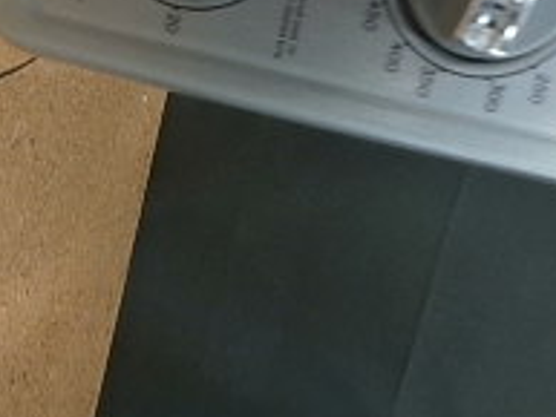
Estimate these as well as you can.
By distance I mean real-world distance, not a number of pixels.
The Euclidean distance from the spot at (243, 412) to the spot at (335, 162) measures 7.1 in.
The front-to-back separation from the spot at (540, 73) back to the spot at (335, 162) is 14.5 in.
The vector from the spot at (56, 35) to the spot at (350, 110) has a length of 2.6 in.
In this image, the depth of the spot at (113, 257) is roughly 22.1 in.
The 3D distance between the spot at (113, 257) and the spot at (540, 73) comes to 16.2 in.
Between the spot at (252, 349) and the spot at (350, 110), the one lying at greater depth is the spot at (252, 349).
